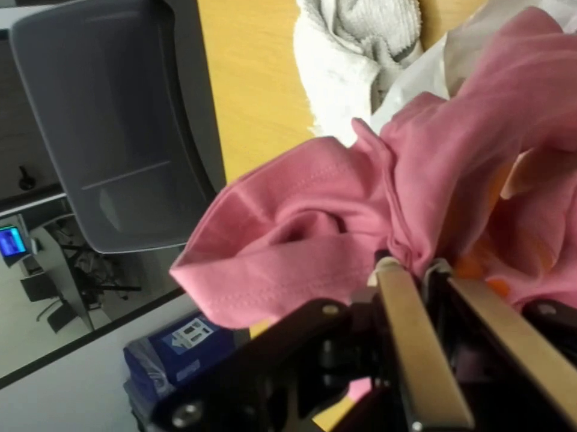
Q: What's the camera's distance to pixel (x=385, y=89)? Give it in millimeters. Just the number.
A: 436
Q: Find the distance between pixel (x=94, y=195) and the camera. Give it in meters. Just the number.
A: 0.969
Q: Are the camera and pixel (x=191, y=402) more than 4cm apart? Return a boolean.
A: True
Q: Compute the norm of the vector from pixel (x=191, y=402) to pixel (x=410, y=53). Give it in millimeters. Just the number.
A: 393
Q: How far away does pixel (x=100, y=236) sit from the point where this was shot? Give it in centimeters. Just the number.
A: 99.4
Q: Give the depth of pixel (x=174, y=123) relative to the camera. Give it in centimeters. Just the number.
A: 93.0
